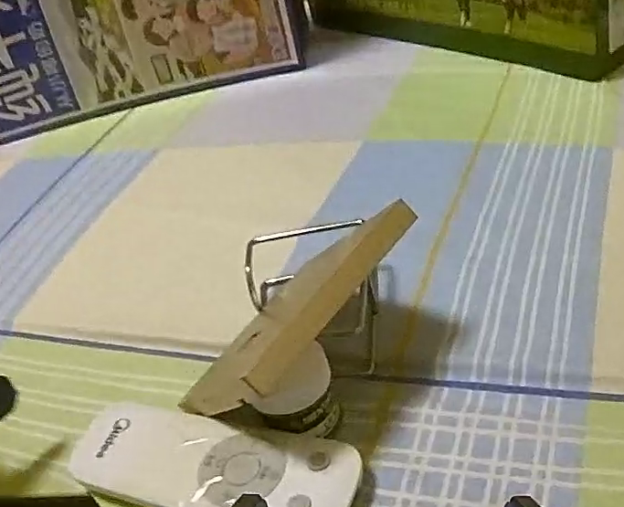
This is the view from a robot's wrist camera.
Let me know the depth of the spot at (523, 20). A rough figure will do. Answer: ~42 cm
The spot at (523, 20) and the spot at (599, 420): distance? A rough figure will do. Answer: ~30 cm
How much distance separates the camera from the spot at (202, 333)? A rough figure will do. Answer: ~30 cm
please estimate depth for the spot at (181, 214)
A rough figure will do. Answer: ~39 cm
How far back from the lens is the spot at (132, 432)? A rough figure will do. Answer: ~25 cm
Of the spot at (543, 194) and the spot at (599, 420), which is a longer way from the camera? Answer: the spot at (543, 194)
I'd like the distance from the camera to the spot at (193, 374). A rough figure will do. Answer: ~28 cm
